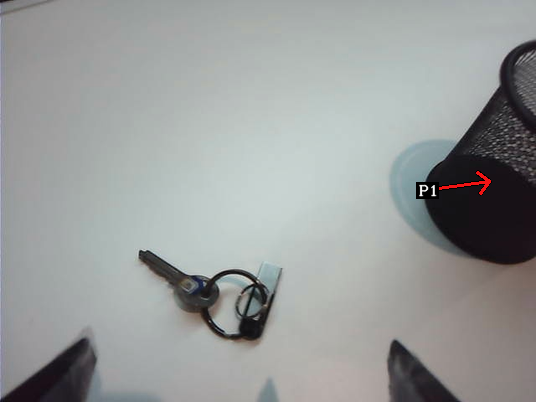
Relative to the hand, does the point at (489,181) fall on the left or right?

right

